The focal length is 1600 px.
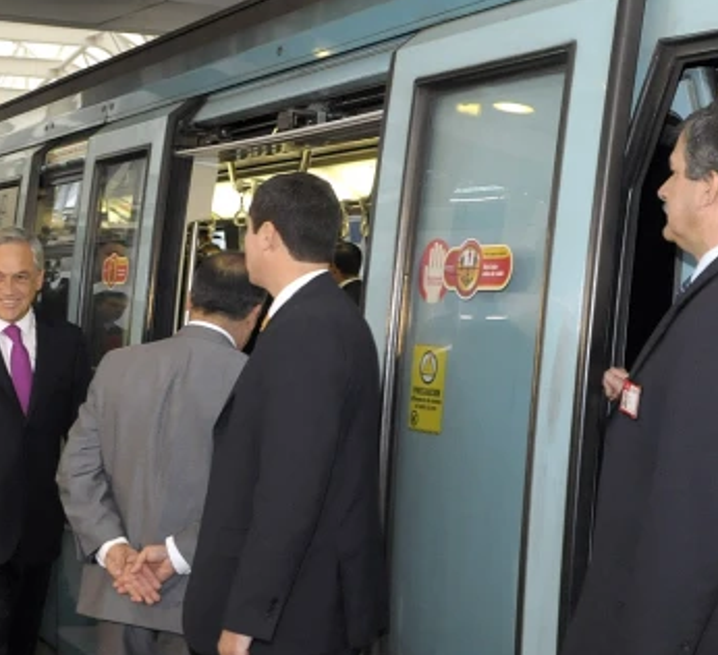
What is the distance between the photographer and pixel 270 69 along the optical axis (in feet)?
17.2

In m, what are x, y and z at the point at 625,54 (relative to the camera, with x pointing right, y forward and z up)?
(0.53, 3.17, 0.54)

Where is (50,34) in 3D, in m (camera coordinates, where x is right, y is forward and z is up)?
(-3.48, 18.30, 3.31)

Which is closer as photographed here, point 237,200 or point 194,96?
point 194,96

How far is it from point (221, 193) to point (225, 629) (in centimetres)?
380

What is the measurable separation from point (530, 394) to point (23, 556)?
9.51 feet

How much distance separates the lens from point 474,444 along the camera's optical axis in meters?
3.66

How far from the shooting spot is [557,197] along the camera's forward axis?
335cm

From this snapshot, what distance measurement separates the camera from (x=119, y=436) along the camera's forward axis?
15.2 feet

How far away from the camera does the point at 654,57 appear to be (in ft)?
10.3

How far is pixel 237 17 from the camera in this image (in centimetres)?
568

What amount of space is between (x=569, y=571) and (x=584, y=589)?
21cm

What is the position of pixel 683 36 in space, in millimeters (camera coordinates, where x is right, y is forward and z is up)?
(627, 3077, 563)

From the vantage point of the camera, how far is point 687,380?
8.97 feet

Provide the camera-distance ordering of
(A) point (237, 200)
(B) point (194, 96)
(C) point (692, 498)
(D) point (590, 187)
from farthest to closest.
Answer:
(A) point (237, 200), (B) point (194, 96), (D) point (590, 187), (C) point (692, 498)

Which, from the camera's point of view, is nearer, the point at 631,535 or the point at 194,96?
the point at 631,535

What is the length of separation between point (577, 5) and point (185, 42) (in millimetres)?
3125

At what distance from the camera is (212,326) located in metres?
4.64

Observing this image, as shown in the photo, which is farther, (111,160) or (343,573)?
(111,160)

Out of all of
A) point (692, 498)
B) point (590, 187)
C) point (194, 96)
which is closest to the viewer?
point (692, 498)

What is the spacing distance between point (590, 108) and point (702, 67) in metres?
0.24

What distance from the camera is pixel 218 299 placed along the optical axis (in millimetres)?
4642

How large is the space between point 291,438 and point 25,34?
15.8 m
